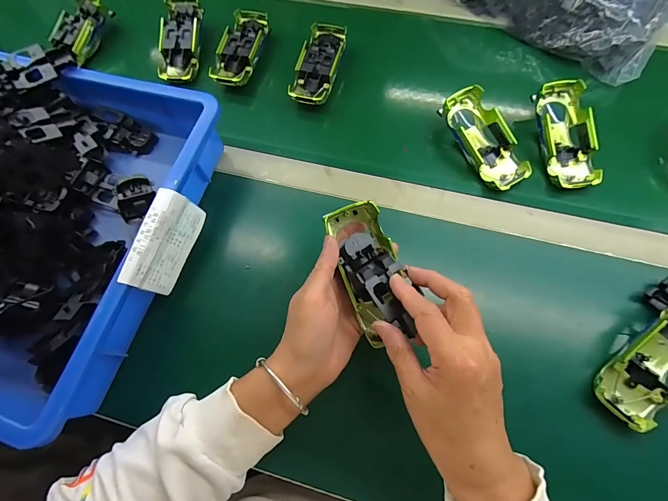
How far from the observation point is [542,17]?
47.2 centimetres

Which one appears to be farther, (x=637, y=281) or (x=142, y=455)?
(x=637, y=281)

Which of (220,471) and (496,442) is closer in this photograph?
(496,442)

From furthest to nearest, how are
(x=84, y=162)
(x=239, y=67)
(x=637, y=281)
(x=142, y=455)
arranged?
(x=239, y=67) → (x=84, y=162) → (x=637, y=281) → (x=142, y=455)

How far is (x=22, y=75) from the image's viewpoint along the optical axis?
1.255ft

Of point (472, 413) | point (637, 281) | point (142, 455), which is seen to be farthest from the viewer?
point (637, 281)

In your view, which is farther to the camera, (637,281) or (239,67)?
(239,67)

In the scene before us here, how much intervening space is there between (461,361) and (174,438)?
0.223m

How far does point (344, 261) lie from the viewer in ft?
0.968

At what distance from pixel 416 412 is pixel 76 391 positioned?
0.279 metres

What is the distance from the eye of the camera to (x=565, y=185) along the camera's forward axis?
1.300 ft

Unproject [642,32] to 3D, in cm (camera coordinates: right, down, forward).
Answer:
(39.8, -28.1, 42.6)

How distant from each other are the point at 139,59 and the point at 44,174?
0.336 metres

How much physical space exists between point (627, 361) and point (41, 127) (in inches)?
26.40

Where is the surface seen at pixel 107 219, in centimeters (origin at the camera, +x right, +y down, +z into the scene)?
(-27.8, -3.8, 40.8)

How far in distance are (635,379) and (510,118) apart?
33.8 centimetres

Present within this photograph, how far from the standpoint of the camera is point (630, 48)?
0.439 meters

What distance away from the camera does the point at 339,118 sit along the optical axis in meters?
0.501

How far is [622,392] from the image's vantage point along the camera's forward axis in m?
0.319

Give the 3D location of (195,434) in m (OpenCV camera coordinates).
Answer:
(-0.110, 0.146, 0.264)

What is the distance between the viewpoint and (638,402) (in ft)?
1.038

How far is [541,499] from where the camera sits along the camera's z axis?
214 millimetres

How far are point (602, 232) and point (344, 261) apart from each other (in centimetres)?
30.3
